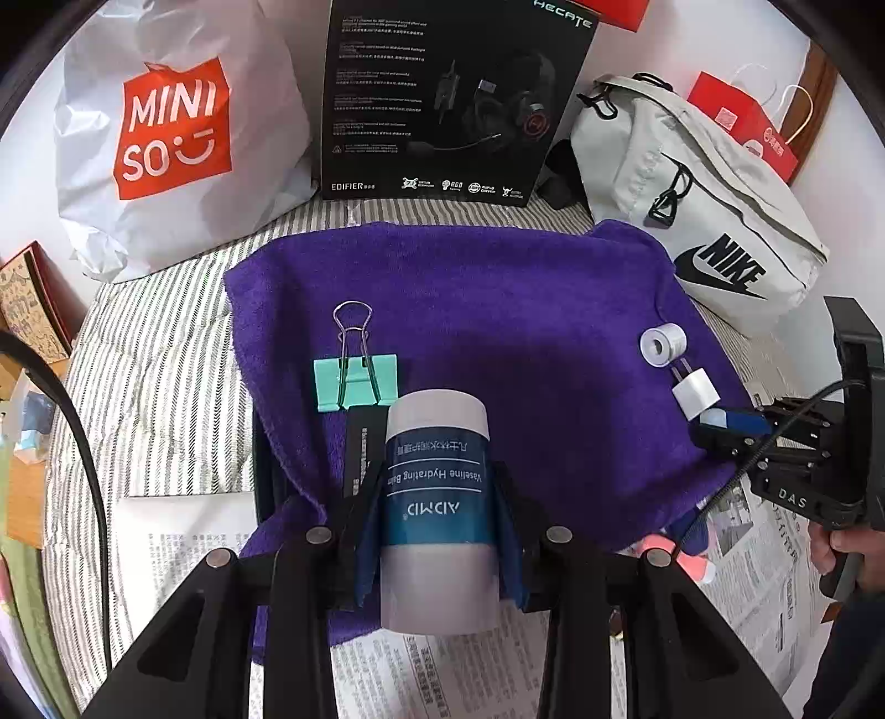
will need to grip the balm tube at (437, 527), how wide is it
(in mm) roughly 32 mm
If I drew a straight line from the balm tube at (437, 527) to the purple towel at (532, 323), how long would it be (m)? roughly 0.170 m
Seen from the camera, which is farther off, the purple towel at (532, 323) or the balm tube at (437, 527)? the purple towel
